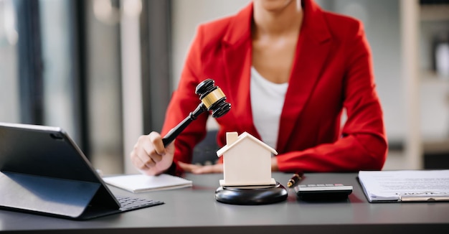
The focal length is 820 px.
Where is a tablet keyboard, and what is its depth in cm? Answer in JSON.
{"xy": [135, 203], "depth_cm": 139.2}
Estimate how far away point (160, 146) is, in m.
1.613
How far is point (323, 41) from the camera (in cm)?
200.2
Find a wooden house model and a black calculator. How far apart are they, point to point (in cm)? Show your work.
Wooden house model: at (246, 161), depth ≈ 140.4 cm
Black calculator: at (323, 192), depth ≈ 137.7 cm
Offset across the image ≈ 13.7 cm
Depth offset = 140.4 - 137.7 = 2.7 cm
Distance = √(offset across the image² + depth offset²) = √(13.7² + 2.7²) = 14.0 cm
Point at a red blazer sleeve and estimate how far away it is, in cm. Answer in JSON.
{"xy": [357, 124], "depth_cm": 188.8}
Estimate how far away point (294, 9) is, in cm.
206.6
